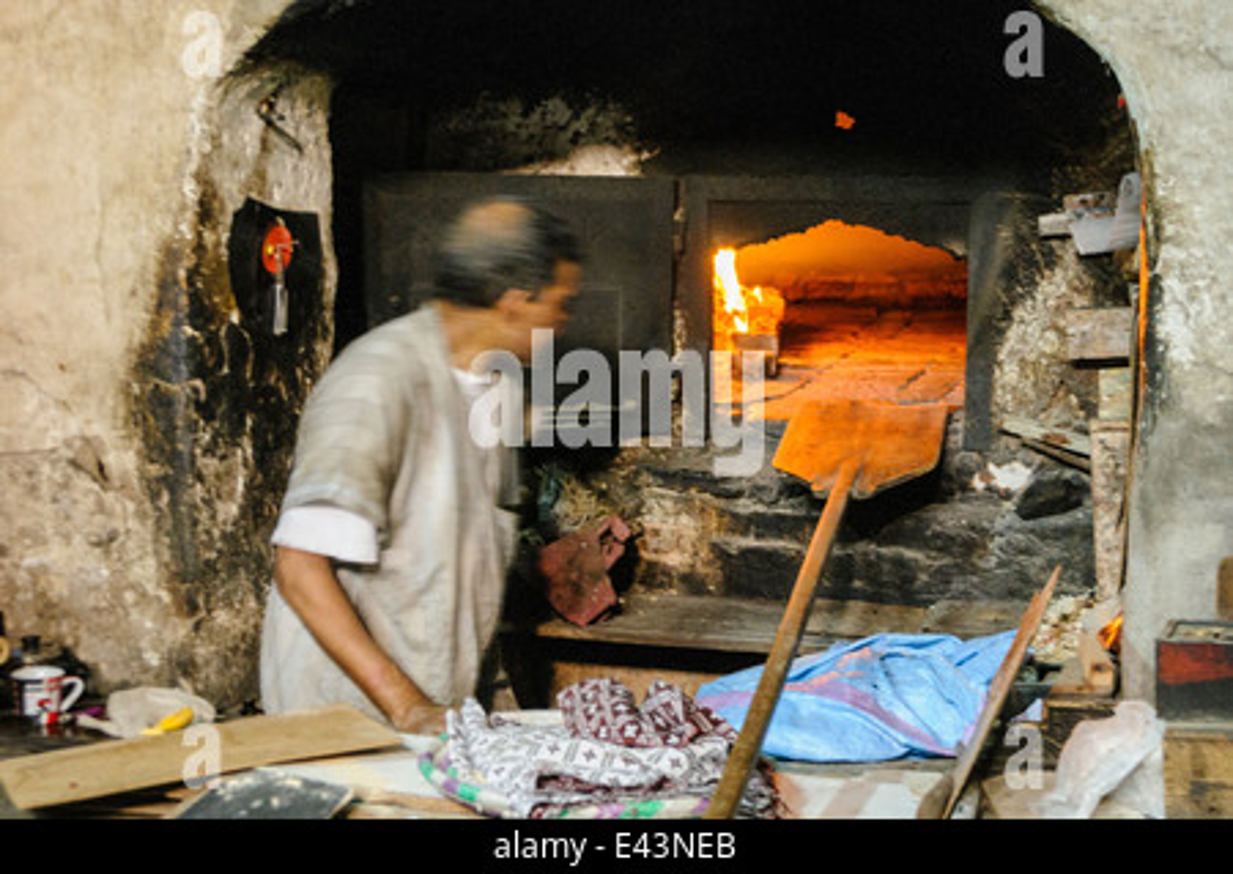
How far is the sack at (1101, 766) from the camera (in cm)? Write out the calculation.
Edge pixels: (1039, 807), (1164, 807)
Real size ≈ 25.3 cm
Apparent size = 1164 − 1039 = 125 px
Focal length ≈ 1220 px
Distance from the camera = focal length × real size ÷ apparent size = 1220 × 25.3 ÷ 125 = 246.9 cm
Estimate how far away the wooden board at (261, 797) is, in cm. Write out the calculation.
Edge pixels: (183, 804), (349, 804)
Real size ≈ 30.3 cm
Apparent size = 349 − 183 = 166 px
Distance from the camera = focal length × real size ÷ apparent size = 1220 × 30.3 ÷ 166 = 222.7 cm
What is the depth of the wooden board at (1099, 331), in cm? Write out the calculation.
Edge pixels: (1065, 334), (1132, 334)
Real size ≈ 24.0 cm
Apparent size = 1132 − 1065 = 67 px
Distance from the camera = focal length × real size ÷ apparent size = 1220 × 24.0 ÷ 67 = 437.0 cm
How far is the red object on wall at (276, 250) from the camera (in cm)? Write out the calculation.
Edge pixels: (281, 219), (268, 272)
Real size ≈ 16.6 cm
Apparent size = √((281 − 268)² + (272 − 219)²) = 55 px
Distance from the camera = focal length × real size ÷ apparent size = 1220 × 16.6 ÷ 55 = 368.2 cm
